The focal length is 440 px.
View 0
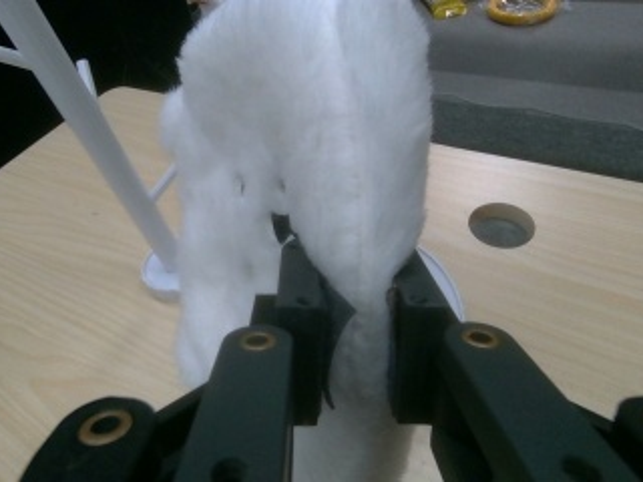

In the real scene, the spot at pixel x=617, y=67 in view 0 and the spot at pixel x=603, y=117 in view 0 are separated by 12.5 inches, point to point.
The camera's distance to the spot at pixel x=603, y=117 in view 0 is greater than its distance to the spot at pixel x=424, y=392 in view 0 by 52.0 inches.
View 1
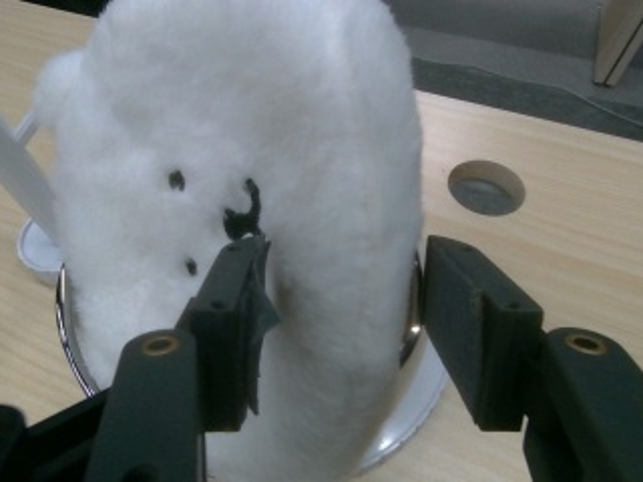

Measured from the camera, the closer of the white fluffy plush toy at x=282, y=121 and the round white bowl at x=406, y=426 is the white fluffy plush toy.
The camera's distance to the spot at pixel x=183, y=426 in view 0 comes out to 2.5 inches.
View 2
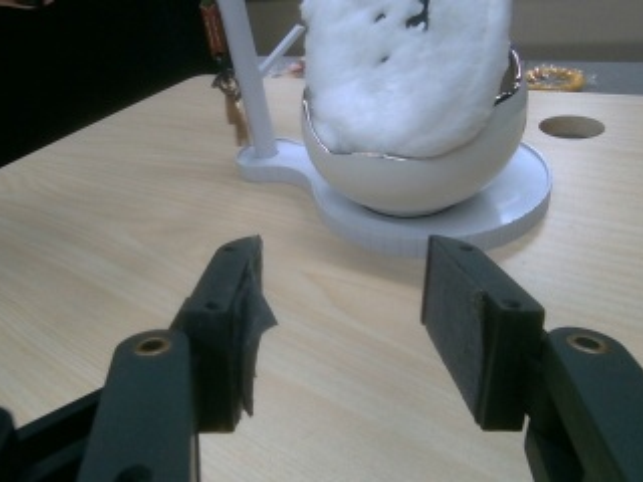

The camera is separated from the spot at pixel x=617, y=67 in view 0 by 61.6 inches.
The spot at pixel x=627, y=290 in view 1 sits 9.7 inches from the camera.
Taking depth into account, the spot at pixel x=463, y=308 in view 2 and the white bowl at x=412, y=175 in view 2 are 6.2 inches apart.
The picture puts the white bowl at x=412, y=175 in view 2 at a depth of 9.2 inches.
